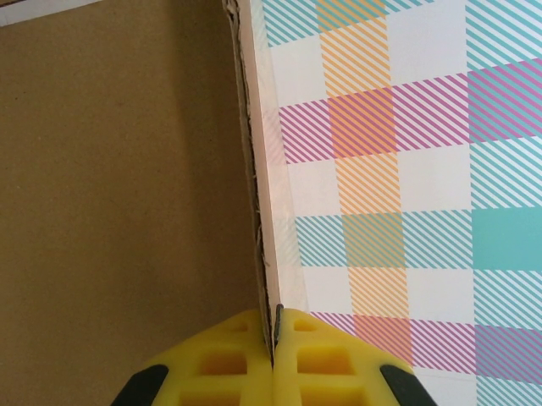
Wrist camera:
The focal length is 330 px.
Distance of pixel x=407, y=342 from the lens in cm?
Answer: 52.9
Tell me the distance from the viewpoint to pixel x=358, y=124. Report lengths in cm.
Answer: 46.8
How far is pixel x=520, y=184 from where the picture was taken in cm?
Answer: 41.0
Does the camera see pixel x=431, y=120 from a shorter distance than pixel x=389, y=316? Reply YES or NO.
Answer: YES
